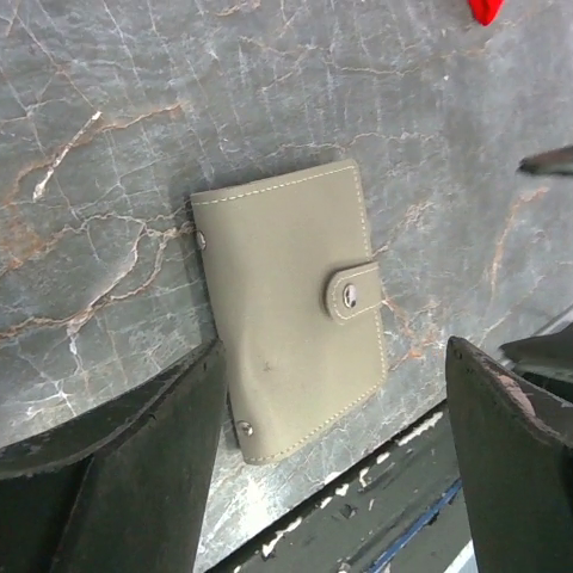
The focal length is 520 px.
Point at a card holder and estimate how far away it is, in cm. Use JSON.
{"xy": [282, 226], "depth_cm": 18.7}
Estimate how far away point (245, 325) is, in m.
0.182
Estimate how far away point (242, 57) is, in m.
0.190
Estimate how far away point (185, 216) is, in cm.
17.9
